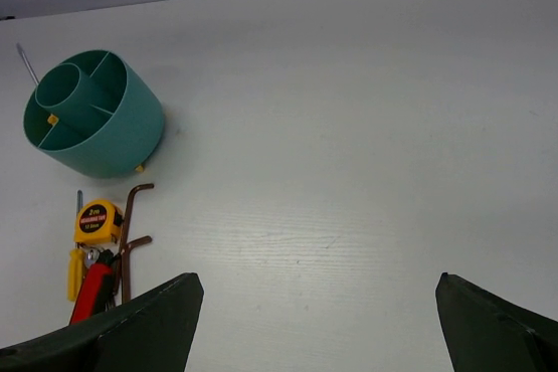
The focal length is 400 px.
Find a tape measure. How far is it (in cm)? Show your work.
Location: (100, 220)
Endpoints: (75, 222), (122, 222)
Size in the image = 122 - 75 = 47 px
Real size: about 5.9 cm
Depth = focal length * real size / size in the image = 400 * 5.9 / 47 = 50.2 cm
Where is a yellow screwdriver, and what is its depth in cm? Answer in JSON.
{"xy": [76, 255], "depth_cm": 48.9}
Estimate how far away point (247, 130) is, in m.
0.511
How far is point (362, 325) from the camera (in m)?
0.389
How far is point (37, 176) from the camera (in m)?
0.576
